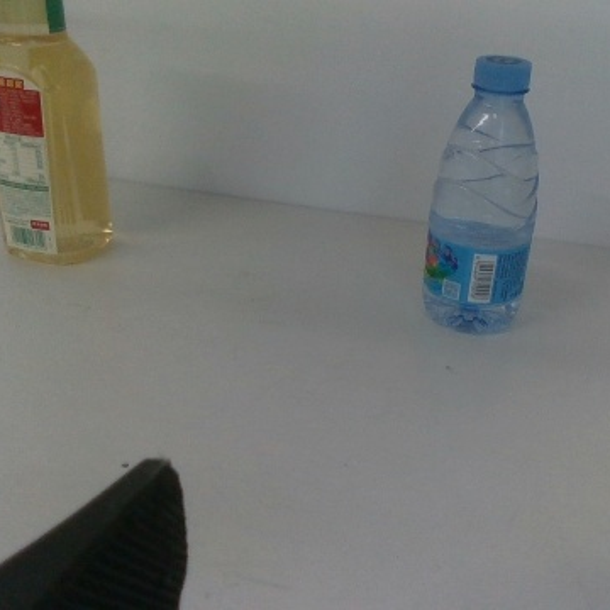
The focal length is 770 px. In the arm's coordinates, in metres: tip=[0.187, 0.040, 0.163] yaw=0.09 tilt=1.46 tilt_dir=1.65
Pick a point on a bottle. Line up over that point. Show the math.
Bottle: pixel (483, 209)
Going straight down, the gripper lands: below the picture
Offset right in the picture ≈ 0.062 m
Offset up in the picture ≈ 0.341 m
Picture right, in the arm's axes = (cos(yaw), sin(yaw)) = (cos(0.09), sin(0.09)) = (0.996, 0.090)
Picture up, in the arm's axes = (-sin(yaw), cos(yaw)) = (-0.090, 0.996)
Move = offset right × picture right + offset up × picture up = 0.062 × (0.996, 0.090) + 0.341 × (-0.090, 0.996) = (0.031, 0.345) m
Target = tip + move = (0.187, 0.040) + (0.031, 0.345) = (0.218, 0.385) m
Distance to move = √(0.031² + 0.345²) = 0.346 m
Lined up before the move (within 0.02 m)? 0.346 ≥ 0.02, so no
